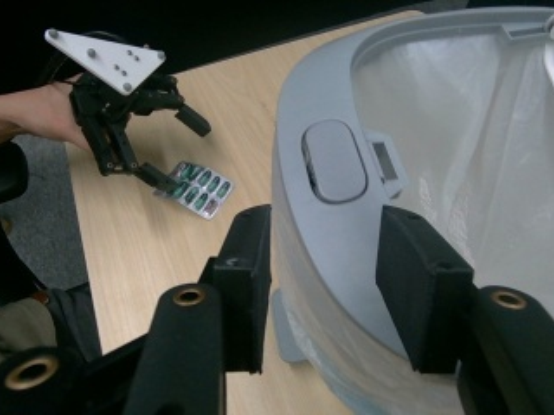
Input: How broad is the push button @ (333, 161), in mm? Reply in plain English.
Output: For the push button @ (333, 161), the width is 21 mm.
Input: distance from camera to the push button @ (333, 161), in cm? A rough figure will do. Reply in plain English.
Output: Seen from the camera, the push button @ (333, 161) lies at a depth of 15 cm.
